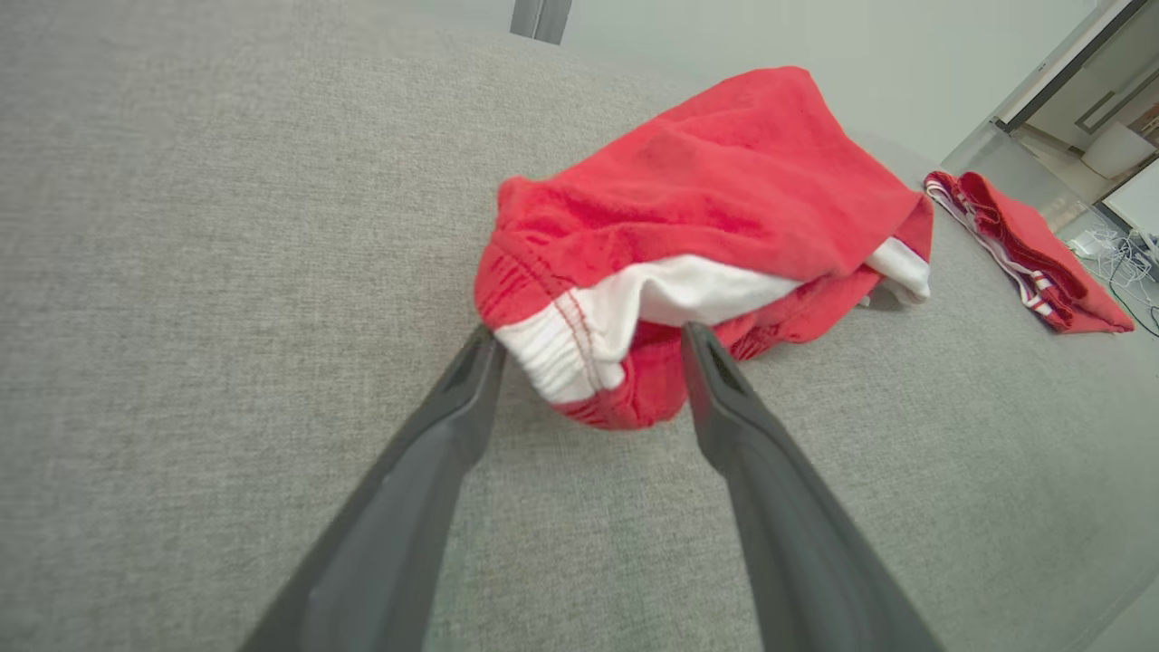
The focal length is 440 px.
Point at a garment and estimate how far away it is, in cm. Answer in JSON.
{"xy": [730, 223], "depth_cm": 14.1}
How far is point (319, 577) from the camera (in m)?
0.053
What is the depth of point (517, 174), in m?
0.213
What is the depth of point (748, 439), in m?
0.075
